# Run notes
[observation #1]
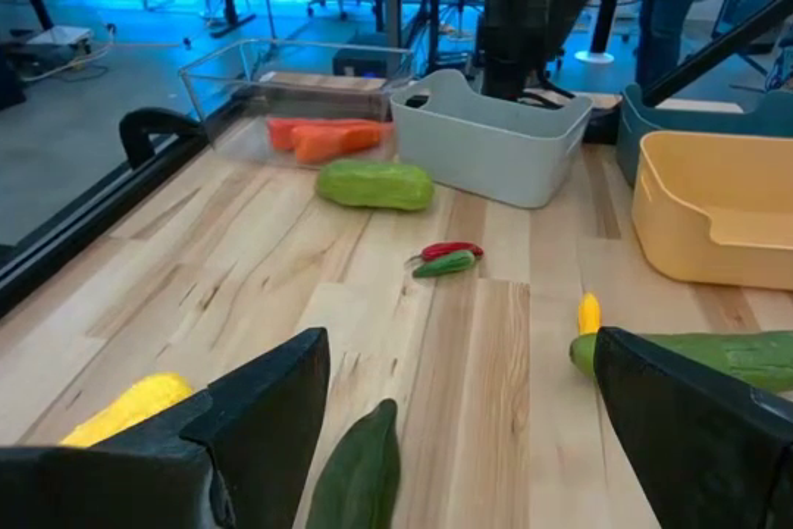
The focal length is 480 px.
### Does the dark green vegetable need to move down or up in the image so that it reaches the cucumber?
Up.

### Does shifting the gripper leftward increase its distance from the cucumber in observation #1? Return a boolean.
False

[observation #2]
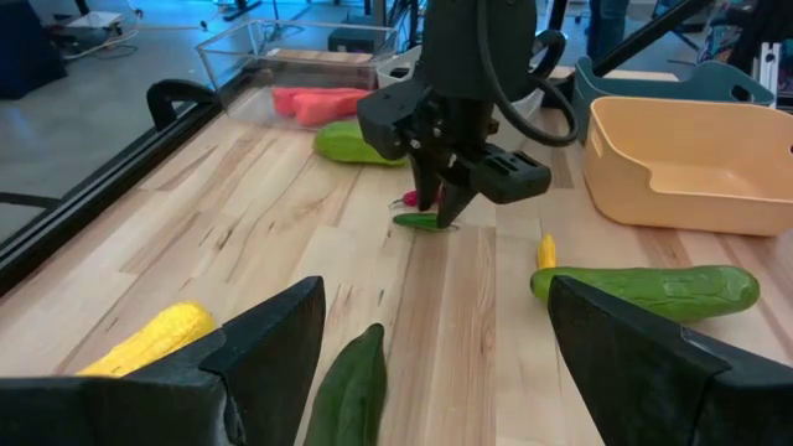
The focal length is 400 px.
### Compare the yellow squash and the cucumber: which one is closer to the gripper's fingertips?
The yellow squash.

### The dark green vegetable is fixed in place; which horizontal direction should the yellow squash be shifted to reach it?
Right.

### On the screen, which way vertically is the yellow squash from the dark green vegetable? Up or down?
Up.

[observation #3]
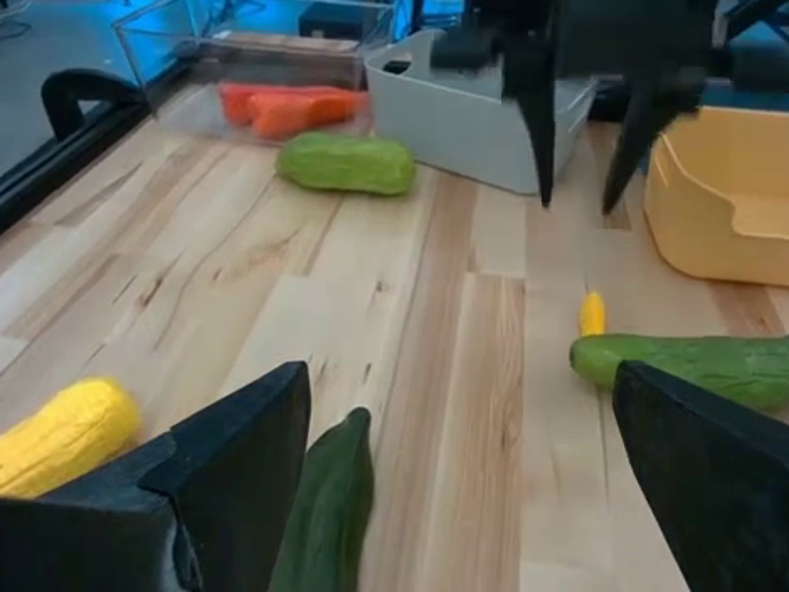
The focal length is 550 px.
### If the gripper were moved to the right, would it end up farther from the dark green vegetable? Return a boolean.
True

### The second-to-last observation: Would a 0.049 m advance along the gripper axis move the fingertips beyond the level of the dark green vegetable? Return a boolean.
False

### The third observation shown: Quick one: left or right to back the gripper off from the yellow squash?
Right.

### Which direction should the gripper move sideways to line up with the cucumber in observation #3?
Right.

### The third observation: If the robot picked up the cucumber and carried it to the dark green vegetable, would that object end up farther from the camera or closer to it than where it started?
Farther.

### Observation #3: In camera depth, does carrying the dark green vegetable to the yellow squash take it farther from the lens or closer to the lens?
Closer.

